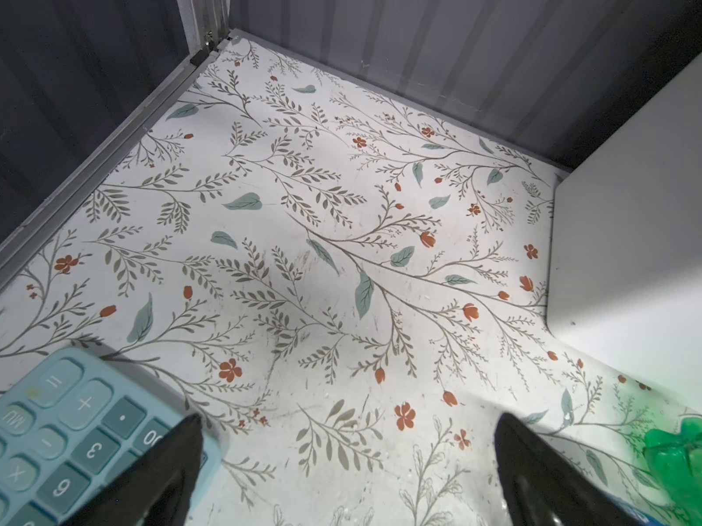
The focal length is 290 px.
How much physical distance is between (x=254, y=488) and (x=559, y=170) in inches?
17.92

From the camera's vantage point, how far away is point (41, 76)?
0.775 ft

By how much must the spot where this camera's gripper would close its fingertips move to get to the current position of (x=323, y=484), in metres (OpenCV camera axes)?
(-0.016, 0.080, 0.092)

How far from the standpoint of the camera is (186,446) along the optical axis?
85mm

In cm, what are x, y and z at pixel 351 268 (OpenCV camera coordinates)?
(0.0, 0.5, 25.7)

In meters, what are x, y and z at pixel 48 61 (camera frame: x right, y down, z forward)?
(-0.247, -0.154, 0.238)

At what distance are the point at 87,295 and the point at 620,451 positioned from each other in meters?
0.42

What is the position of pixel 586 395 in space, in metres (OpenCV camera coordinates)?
(0.200, 0.106, 0.254)

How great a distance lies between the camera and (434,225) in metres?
0.30

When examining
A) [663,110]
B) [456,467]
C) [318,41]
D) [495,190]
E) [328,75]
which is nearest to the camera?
[456,467]

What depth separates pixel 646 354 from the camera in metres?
0.23

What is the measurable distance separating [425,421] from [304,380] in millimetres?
93

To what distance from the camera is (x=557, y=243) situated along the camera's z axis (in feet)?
1.01

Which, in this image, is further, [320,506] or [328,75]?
[328,75]

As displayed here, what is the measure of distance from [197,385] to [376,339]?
0.13 metres

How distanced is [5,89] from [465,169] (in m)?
0.41

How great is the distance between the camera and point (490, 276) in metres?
0.29

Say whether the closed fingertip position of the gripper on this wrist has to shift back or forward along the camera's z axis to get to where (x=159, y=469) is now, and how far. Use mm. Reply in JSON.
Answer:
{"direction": "back", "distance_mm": 21}

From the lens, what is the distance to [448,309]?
261 mm

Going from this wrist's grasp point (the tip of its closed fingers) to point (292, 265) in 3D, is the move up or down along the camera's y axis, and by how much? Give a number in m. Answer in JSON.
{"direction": "up", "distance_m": 0.049}

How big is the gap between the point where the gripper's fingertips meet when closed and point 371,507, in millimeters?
133

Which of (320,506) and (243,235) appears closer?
(320,506)

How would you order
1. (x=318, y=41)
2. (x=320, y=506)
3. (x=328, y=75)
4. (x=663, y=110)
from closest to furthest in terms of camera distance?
(x=320, y=506), (x=663, y=110), (x=328, y=75), (x=318, y=41)

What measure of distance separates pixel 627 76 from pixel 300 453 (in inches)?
18.73

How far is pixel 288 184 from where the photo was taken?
0.921 ft

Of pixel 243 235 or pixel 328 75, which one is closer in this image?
pixel 243 235

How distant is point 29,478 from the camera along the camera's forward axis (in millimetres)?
143
